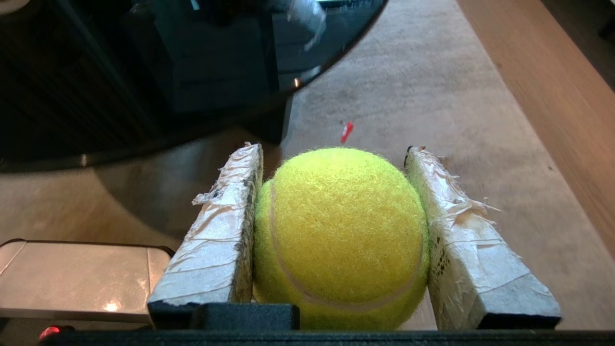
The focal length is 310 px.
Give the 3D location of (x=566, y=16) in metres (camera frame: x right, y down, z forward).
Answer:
(0.906, -0.561, 1.071)

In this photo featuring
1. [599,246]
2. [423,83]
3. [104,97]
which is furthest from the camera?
[423,83]

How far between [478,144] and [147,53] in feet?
2.646

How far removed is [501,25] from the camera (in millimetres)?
1043

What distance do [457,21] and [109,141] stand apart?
1.132 meters

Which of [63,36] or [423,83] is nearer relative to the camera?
[63,36]

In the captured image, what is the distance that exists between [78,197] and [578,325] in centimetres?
117.0

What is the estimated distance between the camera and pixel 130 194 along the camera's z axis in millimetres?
754

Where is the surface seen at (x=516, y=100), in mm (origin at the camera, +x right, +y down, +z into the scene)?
(615, -225, 905)

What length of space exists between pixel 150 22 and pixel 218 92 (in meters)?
0.158

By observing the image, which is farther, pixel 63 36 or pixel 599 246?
pixel 599 246

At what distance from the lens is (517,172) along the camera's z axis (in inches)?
31.48

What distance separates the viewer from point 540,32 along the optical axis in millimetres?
1034

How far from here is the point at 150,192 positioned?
2.484 ft

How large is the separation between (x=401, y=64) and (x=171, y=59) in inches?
30.19

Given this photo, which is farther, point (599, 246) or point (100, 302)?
point (599, 246)

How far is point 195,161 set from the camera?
79.6 centimetres

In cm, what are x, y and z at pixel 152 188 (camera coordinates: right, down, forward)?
(-38.9, 3.2, 76.2)

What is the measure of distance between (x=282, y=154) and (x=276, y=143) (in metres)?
0.032

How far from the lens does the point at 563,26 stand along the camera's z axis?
1050 mm

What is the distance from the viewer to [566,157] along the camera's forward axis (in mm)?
825

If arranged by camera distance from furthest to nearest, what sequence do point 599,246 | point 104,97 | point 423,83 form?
1. point 423,83
2. point 599,246
3. point 104,97

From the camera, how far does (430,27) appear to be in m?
1.030
